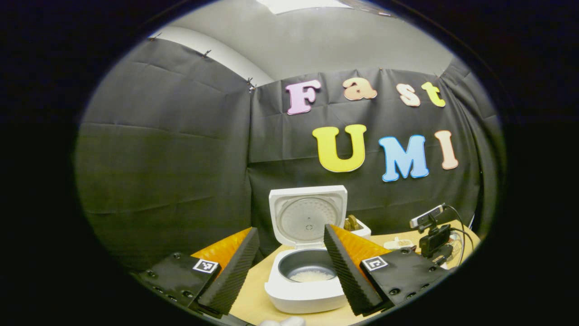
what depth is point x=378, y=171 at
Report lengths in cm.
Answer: 80.2 centimetres
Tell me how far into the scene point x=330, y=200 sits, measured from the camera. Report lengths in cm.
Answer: 44.5 centimetres
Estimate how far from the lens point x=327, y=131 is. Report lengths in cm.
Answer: 94.4 centimetres
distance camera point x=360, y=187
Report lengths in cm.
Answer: 84.1 centimetres
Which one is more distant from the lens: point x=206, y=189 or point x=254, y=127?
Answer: Point x=254, y=127
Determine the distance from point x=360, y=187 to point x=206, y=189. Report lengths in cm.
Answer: 95.2 centimetres
